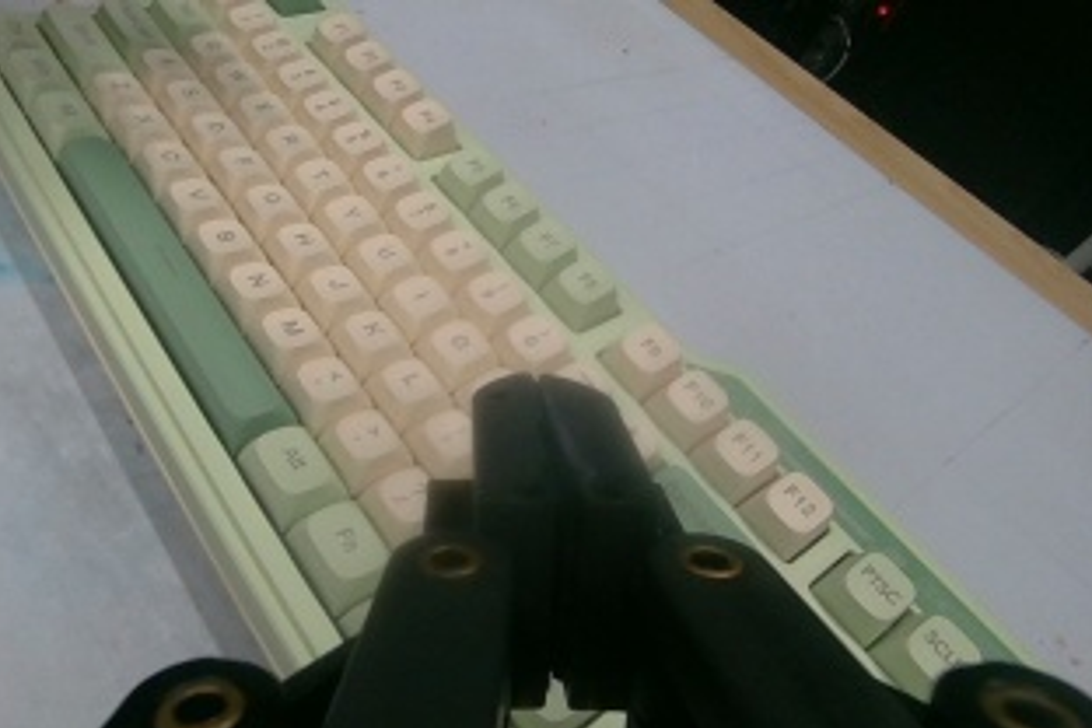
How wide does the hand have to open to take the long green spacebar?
0.018 m
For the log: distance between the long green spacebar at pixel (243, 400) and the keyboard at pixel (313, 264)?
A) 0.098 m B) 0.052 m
B)
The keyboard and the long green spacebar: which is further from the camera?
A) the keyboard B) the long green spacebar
A)
